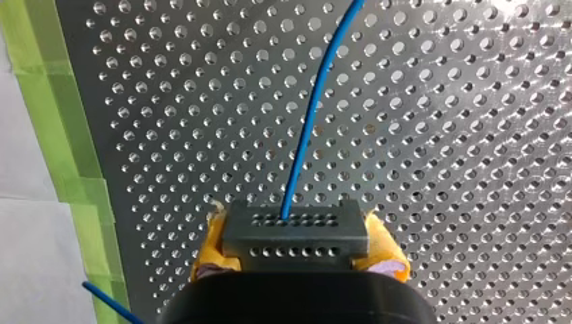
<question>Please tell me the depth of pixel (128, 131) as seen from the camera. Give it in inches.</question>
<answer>Looks like 13.5 in.</answer>
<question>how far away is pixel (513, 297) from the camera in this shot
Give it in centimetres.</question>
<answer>Roughly 37.2 cm.</answer>
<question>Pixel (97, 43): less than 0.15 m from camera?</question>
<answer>No</answer>
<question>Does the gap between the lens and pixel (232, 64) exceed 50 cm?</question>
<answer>No</answer>
